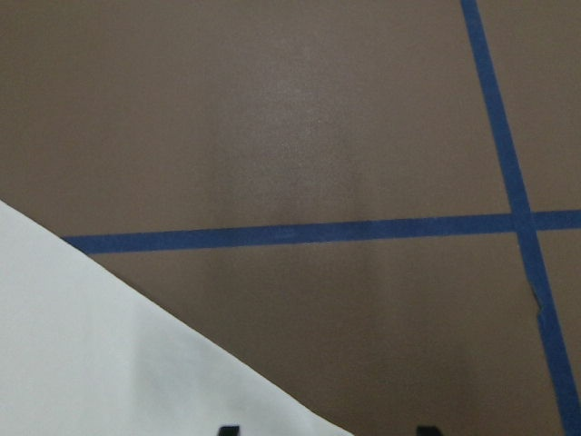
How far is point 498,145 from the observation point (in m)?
0.227

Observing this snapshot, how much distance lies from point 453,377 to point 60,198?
21.4 centimetres

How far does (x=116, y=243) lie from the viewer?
8.39 inches

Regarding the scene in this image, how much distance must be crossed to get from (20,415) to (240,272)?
115 mm

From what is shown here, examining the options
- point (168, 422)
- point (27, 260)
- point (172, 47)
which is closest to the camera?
point (168, 422)

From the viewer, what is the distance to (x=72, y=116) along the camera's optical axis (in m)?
0.240

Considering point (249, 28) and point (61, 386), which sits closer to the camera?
point (61, 386)

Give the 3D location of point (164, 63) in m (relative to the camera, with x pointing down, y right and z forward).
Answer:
(-0.092, -0.076, 0.252)

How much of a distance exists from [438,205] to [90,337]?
18.2cm

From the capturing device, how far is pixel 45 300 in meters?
0.204

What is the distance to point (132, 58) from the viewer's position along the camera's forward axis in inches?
10.00

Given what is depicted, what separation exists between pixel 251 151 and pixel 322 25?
96 millimetres

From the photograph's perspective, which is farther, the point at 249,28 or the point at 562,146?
the point at 249,28

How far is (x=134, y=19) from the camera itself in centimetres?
26.5

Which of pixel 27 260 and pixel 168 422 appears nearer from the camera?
pixel 168 422

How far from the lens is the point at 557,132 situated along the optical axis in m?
0.229

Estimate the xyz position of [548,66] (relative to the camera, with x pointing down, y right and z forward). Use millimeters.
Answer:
(-87, 150, 244)

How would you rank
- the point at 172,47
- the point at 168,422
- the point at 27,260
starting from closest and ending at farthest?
the point at 168,422, the point at 27,260, the point at 172,47

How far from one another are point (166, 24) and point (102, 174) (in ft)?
0.349

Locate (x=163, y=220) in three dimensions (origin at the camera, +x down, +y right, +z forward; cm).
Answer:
(0.2, -6.6, 21.7)

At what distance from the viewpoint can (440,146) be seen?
0.747ft

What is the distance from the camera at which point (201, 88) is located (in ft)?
0.803

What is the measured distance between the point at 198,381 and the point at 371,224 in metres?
0.111
